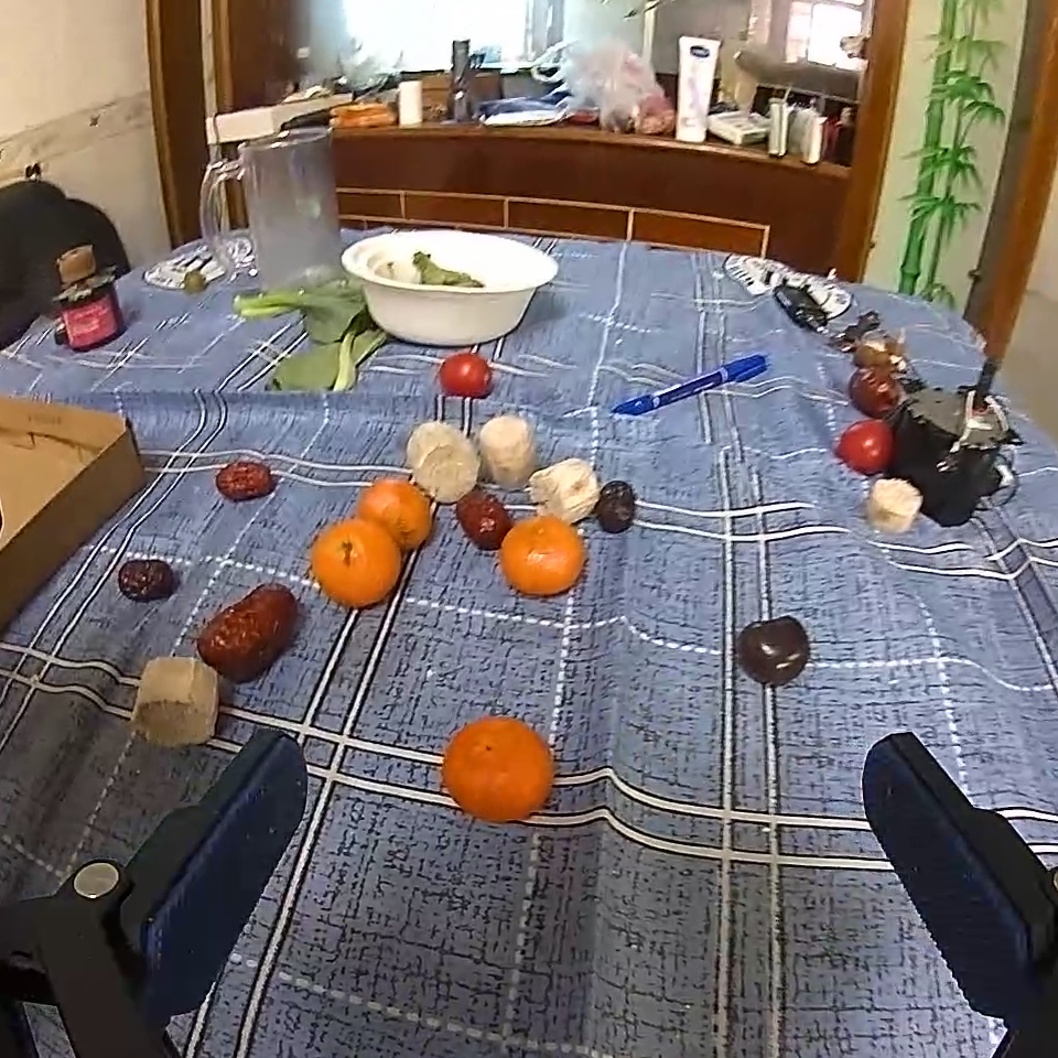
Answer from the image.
Question: Distance from the white bowl at pixel (511, 268) to the blue pen at pixel (744, 367)?
Options: 80.0 cm | 39.1 cm | 163.8 cm | 19.1 cm
Answer: 19.1 cm

Question: What's the actual width across the small orange at pixel (498, 770)?
Options: 5.1 cm | 3.3 cm
Answer: 3.3 cm

Question: Estimate the distance between the camera and the blue plaid cloth.
Options: 7.1 cm | 15.9 cm | 10.6 cm
Answer: 15.9 cm

